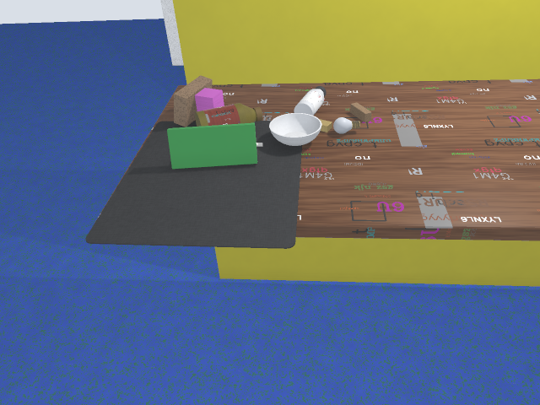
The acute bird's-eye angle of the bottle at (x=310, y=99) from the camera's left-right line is 66 deg.
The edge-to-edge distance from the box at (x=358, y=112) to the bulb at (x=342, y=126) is 37 millimeters.
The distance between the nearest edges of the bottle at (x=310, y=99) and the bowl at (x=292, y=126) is 35 millimeters.
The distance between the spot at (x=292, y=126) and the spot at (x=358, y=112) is 160 millimeters.
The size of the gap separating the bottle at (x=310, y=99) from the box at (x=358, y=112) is 66 millimeters.
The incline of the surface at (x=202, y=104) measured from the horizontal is 90 deg.
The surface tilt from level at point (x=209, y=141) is 71 deg.
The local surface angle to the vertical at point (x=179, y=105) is 0 deg.
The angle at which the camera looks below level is 37 deg.
